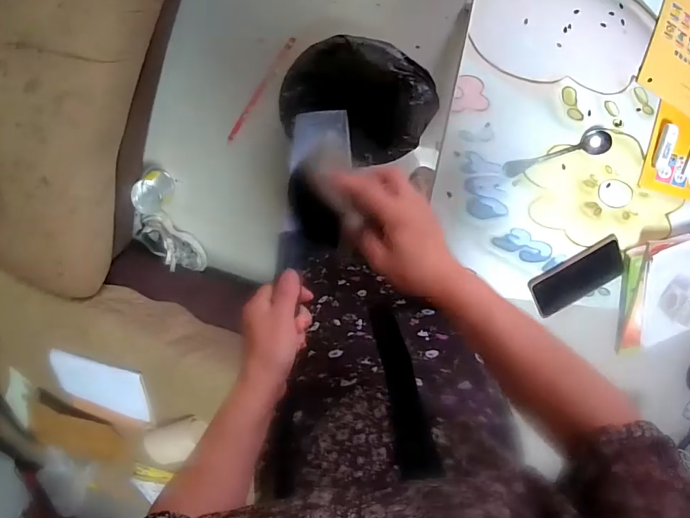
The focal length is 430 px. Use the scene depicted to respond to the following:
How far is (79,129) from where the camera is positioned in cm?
67.9

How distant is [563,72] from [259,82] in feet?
2.427

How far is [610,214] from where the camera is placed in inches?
22.61

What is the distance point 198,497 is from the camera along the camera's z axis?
0.325 metres

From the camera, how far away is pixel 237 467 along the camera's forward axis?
0.335 meters

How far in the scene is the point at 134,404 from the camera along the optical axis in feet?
3.035

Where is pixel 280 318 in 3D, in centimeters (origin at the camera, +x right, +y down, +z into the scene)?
(-5.8, 5.3, 37.8)

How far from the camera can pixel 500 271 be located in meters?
0.617

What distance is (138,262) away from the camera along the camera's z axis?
122.0 centimetres

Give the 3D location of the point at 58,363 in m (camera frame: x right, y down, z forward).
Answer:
(-0.721, 0.265, 0.887)

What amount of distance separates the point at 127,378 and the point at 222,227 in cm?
49.4

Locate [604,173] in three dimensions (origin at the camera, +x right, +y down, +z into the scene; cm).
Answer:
(37.9, -12.3, 54.3)

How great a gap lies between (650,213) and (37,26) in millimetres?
1159

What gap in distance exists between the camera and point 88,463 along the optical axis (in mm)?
1011

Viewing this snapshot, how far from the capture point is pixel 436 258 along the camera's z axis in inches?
14.14
